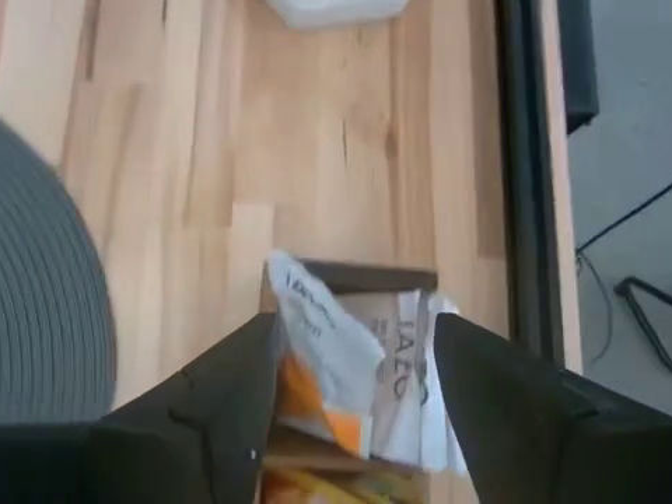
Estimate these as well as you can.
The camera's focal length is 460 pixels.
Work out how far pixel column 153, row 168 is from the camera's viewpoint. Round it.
25 centimeters
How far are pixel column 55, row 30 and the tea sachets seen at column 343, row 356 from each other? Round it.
26 centimeters
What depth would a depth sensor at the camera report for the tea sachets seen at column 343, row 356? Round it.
16 centimeters
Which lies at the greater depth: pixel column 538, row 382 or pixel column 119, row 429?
Pixel column 538, row 382
